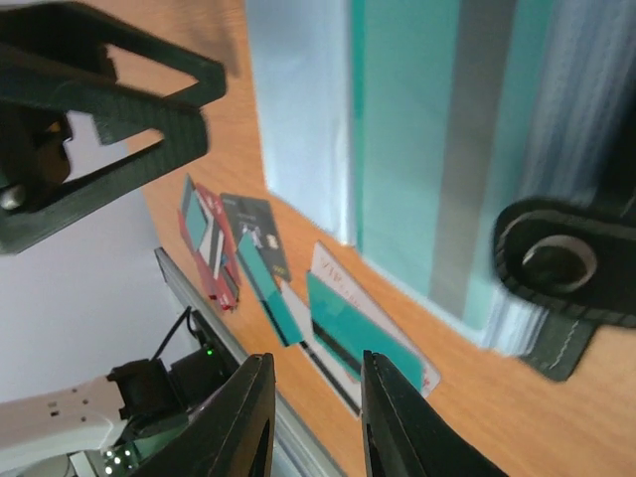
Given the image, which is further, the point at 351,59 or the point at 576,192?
the point at 351,59

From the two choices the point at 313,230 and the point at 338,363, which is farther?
the point at 338,363

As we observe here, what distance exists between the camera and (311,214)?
0.169m

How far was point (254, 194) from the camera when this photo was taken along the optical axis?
0.794 ft

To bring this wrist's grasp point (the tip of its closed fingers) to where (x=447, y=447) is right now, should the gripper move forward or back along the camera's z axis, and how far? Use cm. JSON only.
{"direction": "back", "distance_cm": 4.1}

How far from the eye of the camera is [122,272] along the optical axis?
0.728 metres

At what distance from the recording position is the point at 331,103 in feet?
0.419

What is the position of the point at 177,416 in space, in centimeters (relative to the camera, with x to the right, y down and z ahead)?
(-16.6, 21.9, 46.8)

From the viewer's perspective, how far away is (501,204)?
89 mm

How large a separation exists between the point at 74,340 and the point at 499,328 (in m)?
0.808

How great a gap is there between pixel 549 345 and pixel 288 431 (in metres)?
0.347

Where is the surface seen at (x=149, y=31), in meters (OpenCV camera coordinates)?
(-0.127, -0.157, 0.297)

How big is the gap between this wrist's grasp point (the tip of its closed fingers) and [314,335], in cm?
15.4

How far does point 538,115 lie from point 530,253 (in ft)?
0.094

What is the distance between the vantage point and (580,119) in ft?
0.238

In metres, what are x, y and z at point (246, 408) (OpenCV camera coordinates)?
(-0.012, 0.031, 0.070)

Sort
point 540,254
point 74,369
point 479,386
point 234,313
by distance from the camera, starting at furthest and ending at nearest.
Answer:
point 74,369, point 234,313, point 479,386, point 540,254

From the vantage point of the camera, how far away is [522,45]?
72 millimetres

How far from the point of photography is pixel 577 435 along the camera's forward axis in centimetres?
11.1

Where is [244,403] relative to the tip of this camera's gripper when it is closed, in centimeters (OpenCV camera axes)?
(-1.3, -0.4, -2.7)

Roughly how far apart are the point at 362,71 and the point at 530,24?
0.158ft

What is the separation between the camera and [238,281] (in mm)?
354

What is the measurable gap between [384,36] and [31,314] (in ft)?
2.535

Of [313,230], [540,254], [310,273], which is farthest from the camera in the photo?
[310,273]

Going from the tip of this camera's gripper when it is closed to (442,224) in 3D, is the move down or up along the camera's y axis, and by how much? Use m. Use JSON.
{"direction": "up", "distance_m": 0.037}

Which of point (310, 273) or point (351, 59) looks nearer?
point (351, 59)

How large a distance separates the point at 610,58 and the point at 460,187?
38 mm
